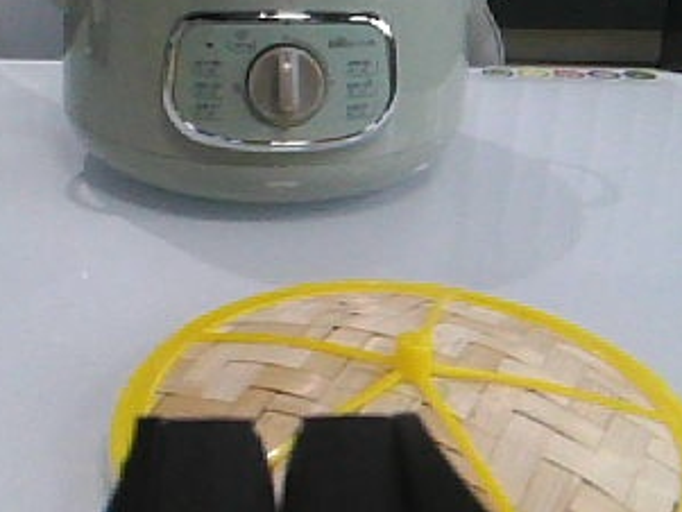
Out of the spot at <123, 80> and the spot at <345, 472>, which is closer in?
spot at <345, 472>
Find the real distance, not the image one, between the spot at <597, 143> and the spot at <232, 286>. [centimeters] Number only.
31.9
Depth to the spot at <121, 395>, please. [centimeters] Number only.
42.6
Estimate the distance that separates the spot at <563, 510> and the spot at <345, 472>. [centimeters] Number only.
27.7
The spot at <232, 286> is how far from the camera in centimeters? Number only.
54.7
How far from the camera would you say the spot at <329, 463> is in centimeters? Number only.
11.0
